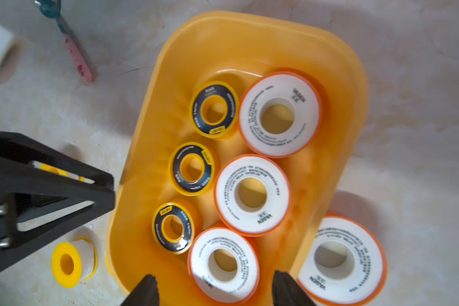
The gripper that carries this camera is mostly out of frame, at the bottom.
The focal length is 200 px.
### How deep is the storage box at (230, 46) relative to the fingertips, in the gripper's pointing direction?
Approximately 156 millimeters

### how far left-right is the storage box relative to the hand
Right 12 millimeters

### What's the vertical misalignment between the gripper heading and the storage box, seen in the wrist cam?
Up 103 millimeters

